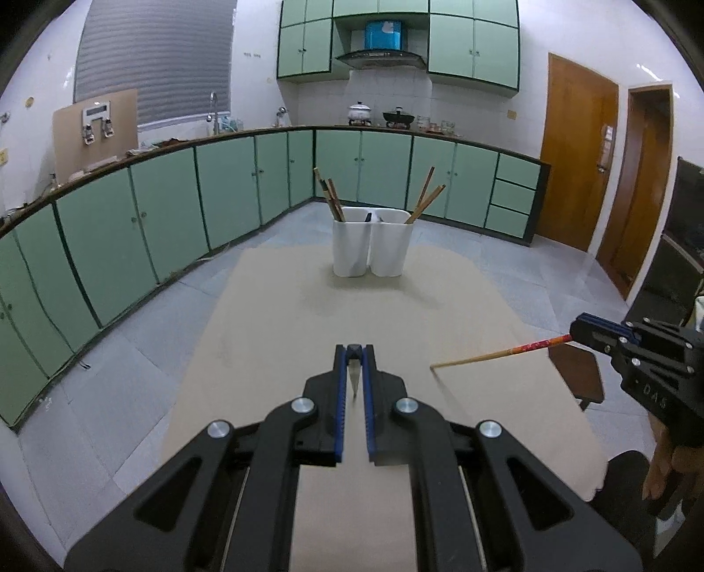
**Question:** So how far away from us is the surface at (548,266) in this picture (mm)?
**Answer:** I'd estimate 1779 mm.

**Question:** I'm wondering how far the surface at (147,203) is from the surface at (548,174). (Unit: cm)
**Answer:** roughly 276.3 cm

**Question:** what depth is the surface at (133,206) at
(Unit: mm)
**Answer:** 959 mm, roughly.

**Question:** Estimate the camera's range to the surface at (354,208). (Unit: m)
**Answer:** 0.515 m, roughly.

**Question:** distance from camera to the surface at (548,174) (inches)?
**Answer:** Roughly 64.9 in from the viewpoint.

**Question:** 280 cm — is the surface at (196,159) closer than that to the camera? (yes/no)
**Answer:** yes

